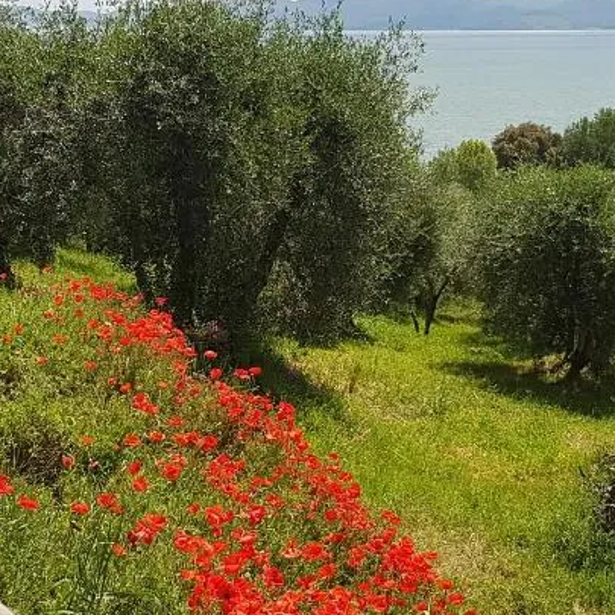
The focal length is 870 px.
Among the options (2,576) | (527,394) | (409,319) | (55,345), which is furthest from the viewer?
(409,319)

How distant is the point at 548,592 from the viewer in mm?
11698

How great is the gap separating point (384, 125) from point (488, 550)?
10.9 metres

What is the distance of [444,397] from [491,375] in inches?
303

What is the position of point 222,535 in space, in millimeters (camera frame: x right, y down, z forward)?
(-704, 1892, 7234)

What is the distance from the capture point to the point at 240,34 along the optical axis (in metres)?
18.2

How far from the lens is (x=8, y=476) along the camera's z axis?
7.03 m

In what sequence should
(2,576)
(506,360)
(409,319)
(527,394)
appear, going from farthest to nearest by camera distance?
(409,319)
(506,360)
(527,394)
(2,576)

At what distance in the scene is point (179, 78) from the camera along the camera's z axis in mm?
17397

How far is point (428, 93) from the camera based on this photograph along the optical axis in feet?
76.2

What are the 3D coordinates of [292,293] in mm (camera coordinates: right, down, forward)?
(-366, -333, 21389)

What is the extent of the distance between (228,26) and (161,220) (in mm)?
4251

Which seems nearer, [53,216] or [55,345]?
[55,345]

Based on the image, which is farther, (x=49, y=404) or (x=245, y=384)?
(x=245, y=384)

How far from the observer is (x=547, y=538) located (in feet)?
43.6

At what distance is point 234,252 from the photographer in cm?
2002

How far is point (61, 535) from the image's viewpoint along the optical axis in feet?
19.4

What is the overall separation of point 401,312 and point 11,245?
25256 millimetres

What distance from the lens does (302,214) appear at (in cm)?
1986

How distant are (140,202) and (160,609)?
548 inches

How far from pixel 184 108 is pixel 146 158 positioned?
137 centimetres

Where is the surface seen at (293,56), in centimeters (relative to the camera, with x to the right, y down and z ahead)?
(-30, -559, 1959)

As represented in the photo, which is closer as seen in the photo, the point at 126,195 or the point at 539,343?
the point at 126,195
